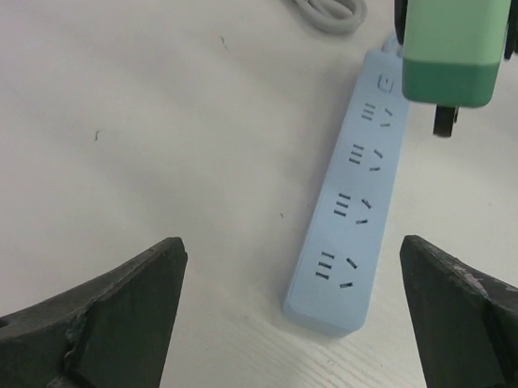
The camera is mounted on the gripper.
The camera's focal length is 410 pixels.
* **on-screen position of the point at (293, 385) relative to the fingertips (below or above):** below
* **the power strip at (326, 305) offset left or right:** 1.7 centimeters right
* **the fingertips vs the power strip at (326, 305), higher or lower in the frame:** higher
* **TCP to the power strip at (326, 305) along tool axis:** 1.0 centimeters
